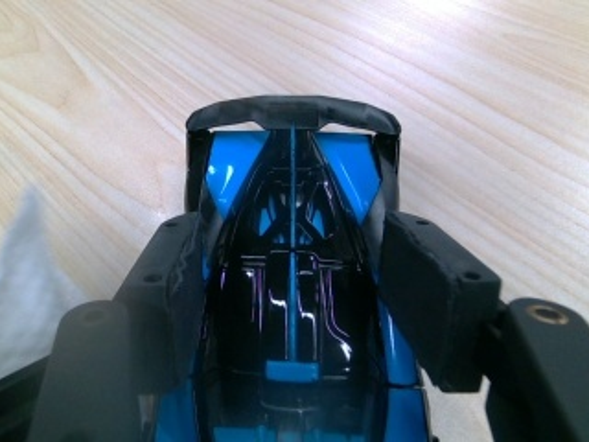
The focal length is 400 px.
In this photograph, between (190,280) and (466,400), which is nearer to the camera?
(190,280)

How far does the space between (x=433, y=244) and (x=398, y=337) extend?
2.1cm

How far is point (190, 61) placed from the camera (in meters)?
0.197

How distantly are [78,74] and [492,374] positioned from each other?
0.211 m

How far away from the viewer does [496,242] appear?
144mm

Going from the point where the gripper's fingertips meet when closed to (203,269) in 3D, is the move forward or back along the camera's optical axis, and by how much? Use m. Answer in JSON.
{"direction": "back", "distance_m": 0.023}

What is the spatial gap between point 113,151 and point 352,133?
0.104 metres

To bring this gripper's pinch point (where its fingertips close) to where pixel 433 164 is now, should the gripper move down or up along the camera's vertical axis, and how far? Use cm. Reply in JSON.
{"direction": "up", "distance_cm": 2.8}

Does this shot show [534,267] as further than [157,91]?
No

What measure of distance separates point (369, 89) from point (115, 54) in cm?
13.1

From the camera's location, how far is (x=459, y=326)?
69 millimetres

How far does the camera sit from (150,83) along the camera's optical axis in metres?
0.187

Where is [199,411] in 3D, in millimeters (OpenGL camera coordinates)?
(-19, -37, -77)

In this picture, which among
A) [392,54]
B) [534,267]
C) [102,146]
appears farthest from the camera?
[392,54]

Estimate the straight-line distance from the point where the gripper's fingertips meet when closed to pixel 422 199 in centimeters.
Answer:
6.5

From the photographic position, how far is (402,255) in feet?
0.272

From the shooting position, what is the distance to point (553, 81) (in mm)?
190

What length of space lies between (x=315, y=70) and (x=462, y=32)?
8.1 centimetres

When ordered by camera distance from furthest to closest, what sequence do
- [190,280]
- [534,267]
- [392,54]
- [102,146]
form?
[392,54] > [102,146] > [534,267] > [190,280]

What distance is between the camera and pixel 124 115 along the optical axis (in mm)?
176

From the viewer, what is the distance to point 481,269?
0.071m

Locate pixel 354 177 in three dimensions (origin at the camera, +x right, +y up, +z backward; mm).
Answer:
(15, 11, -106)

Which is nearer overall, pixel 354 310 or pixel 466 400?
pixel 354 310

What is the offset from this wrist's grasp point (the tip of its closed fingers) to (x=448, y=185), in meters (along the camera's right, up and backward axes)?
(0.060, 0.020, -0.045)

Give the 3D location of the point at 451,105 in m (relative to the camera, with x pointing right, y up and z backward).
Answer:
(0.068, 0.050, -0.181)

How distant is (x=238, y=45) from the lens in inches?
8.04
